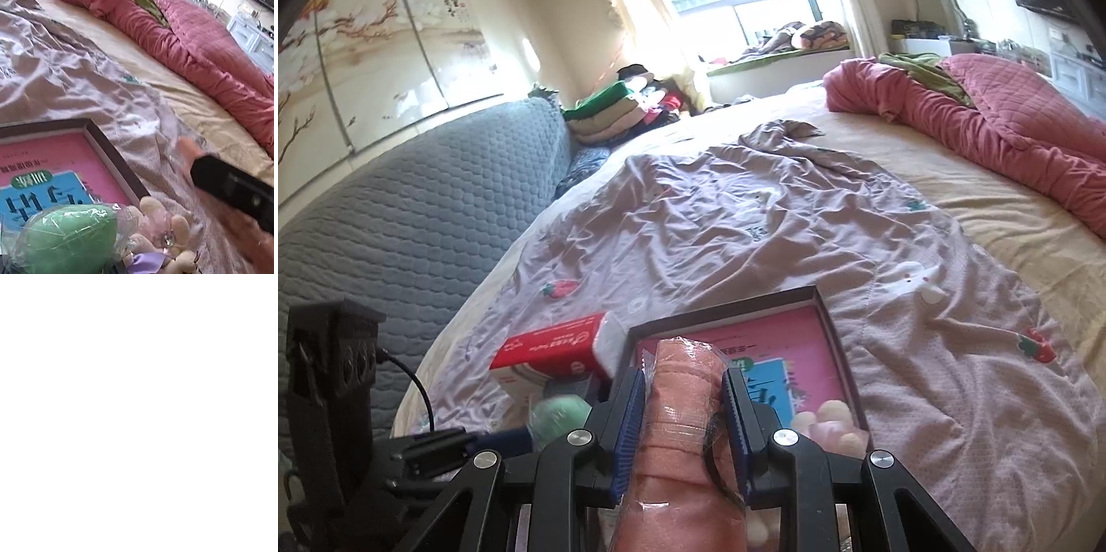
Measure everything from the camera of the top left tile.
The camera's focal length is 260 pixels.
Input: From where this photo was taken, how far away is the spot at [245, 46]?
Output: Approx. 194.9 cm
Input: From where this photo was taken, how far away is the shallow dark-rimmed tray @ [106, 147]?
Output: Approx. 35.1 cm
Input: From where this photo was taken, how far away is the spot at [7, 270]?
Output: Approx. 8.6 cm
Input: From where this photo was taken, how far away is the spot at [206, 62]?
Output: Approx. 79.8 cm
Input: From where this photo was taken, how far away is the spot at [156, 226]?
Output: Approx. 24.4 cm
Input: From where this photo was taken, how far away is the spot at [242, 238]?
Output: Approx. 12.1 cm
